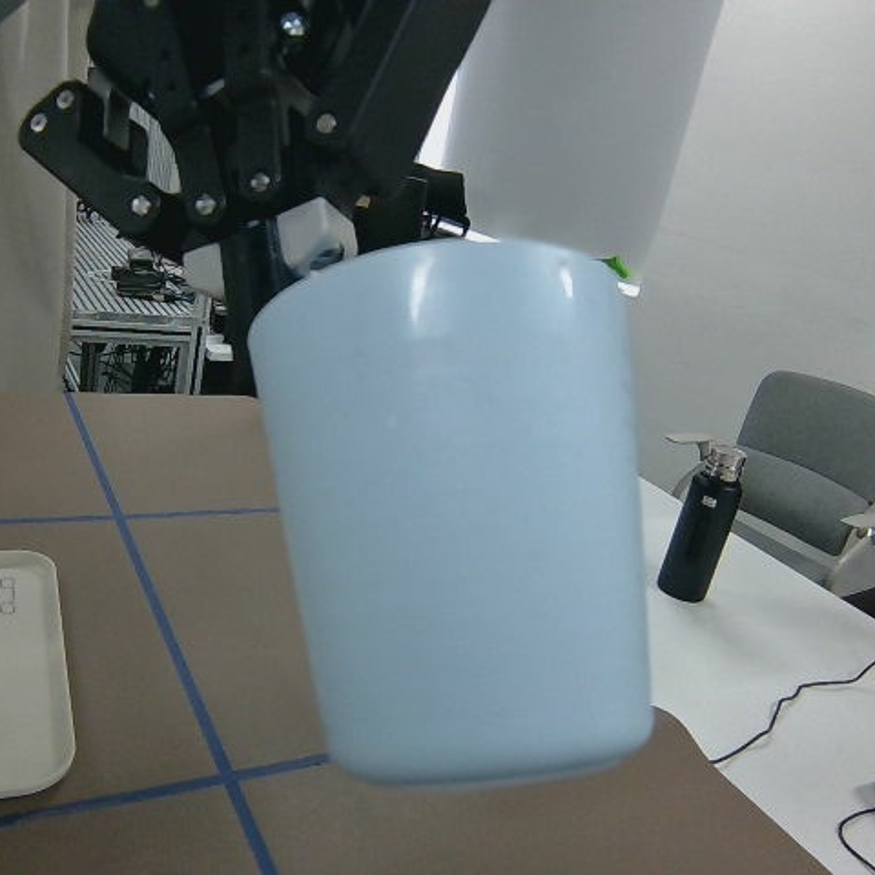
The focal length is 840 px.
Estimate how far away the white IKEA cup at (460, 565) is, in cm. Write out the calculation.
Physical size ~ 11.9 cm
Opposite edges: (428, 243), (482, 782)
Apparent size = sqrt((482 - 428)**2 + (782 - 243)**2) = 542 px
Depth = focal length * physical size / apparent size = 840 * 11.9 / 542 = 18.4 cm
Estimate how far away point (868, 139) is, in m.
2.469
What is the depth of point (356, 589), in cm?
19.2
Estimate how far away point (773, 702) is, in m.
1.020
